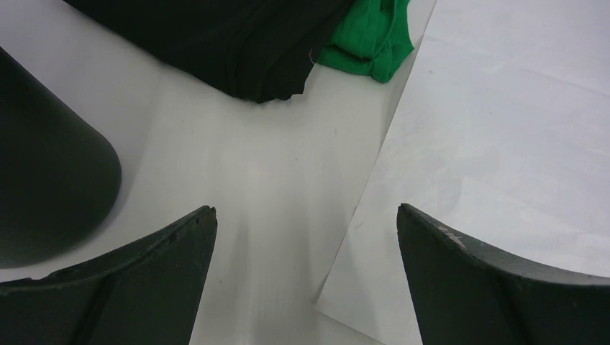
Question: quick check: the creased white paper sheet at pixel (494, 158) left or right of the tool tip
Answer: right

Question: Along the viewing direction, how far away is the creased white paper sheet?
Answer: 22.6 centimetres

